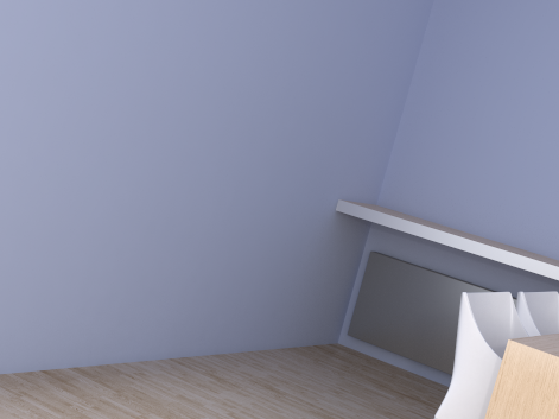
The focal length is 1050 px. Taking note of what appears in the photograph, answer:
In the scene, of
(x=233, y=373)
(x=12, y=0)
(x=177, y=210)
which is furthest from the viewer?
(x=233, y=373)

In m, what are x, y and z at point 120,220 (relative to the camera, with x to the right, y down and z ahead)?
(-0.64, 0.04, 4.22)

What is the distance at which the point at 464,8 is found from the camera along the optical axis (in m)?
5.88

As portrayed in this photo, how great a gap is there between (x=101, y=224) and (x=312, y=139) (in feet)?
4.93

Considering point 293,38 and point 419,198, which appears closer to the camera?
point 293,38

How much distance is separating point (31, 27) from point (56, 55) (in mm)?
158

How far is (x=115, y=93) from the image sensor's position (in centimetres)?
401

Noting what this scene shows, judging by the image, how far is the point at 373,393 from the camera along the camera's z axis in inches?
203

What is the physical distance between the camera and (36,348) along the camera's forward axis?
401 centimetres

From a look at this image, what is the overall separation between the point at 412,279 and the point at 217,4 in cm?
216

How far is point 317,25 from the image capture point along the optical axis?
5.05 metres

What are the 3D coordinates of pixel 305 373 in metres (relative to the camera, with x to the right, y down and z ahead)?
(0.13, 0.81, 5.20)

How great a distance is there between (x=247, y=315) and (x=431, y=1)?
209 centimetres

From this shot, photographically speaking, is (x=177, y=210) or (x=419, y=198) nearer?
(x=177, y=210)

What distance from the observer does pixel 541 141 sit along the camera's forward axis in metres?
5.60

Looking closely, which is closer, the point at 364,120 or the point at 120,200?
the point at 120,200

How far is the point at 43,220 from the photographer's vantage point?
3.86 metres

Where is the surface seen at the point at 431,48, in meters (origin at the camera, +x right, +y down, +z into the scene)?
(0.85, -0.90, 5.97)

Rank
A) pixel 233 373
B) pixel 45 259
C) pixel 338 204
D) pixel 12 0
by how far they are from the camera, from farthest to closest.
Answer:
pixel 338 204
pixel 233 373
pixel 45 259
pixel 12 0

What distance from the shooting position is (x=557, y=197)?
218 inches

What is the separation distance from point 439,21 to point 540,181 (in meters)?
1.08

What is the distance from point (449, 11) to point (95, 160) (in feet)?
8.80

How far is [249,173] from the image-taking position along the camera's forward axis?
4.91 metres
